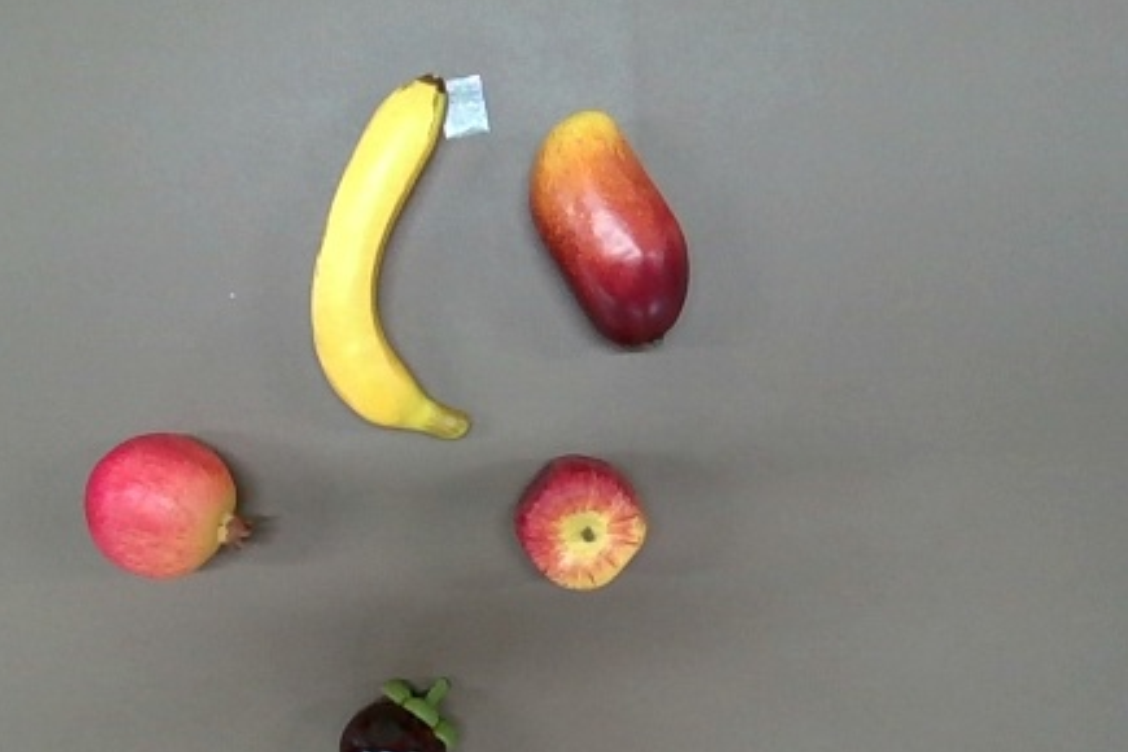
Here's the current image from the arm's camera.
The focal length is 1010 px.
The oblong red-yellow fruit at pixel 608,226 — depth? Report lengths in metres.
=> About 0.492 m.
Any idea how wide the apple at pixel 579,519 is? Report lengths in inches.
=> About 2.6 in.
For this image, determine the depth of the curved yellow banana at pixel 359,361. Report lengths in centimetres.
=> About 53.0 cm.
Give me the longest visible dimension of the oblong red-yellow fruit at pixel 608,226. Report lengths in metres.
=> About 0.116 m.
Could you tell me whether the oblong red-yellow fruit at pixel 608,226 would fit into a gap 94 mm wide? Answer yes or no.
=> Yes.
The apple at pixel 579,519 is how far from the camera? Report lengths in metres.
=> About 0.515 m.
